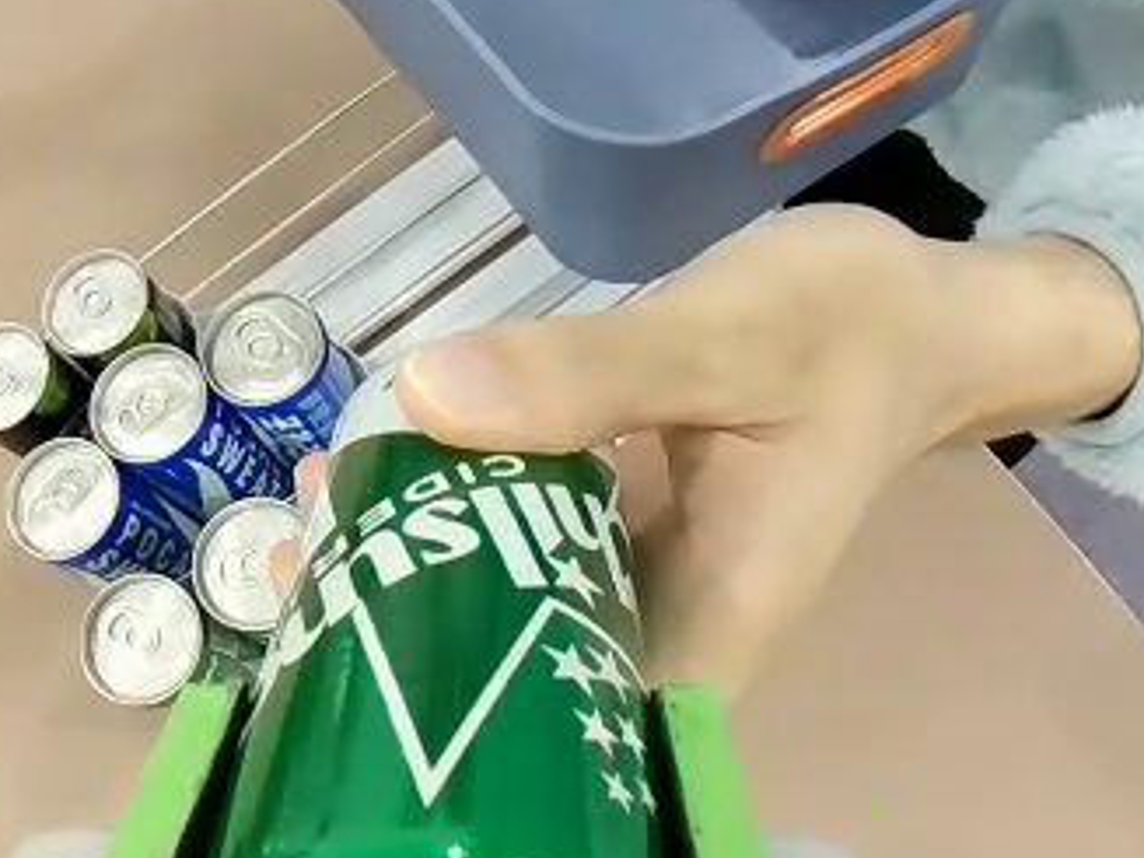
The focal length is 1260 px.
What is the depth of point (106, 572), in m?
0.52
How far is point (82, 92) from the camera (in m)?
0.76
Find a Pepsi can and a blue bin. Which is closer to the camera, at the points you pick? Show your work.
Pepsi can: at (155, 414), depth ≈ 50.6 cm
Blue bin: at (645, 71), depth ≈ 42.0 cm
Comparison: 42.0 < 50.6
Answer: blue bin
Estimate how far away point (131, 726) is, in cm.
61.2
